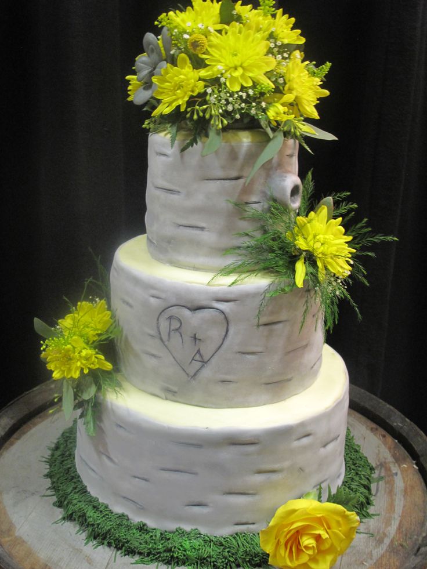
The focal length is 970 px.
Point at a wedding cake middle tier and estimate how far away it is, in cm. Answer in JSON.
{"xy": [210, 334], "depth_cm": 98.1}
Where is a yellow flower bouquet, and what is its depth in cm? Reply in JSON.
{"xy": [82, 356], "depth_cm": 102.7}
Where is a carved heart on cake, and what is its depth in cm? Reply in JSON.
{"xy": [192, 335], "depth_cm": 98.4}
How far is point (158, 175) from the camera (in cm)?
99.8
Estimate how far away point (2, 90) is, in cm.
126.4
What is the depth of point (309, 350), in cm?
103.8
